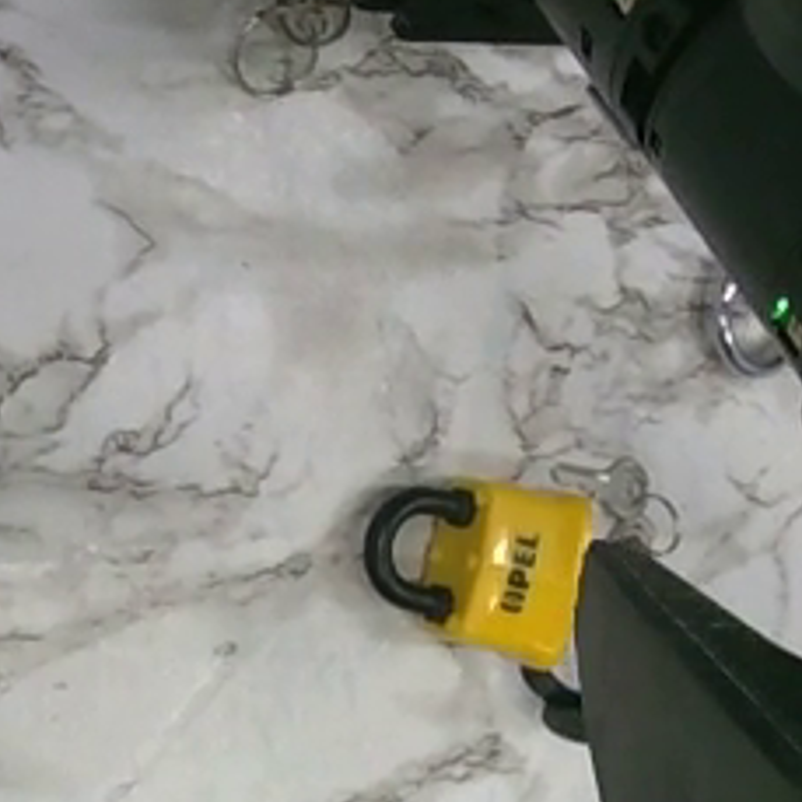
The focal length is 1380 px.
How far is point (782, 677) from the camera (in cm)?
10.5
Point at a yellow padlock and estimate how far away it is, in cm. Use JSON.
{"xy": [502, 569], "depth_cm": 36.6}
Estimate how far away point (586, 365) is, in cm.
40.9
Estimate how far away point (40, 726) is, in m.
0.33
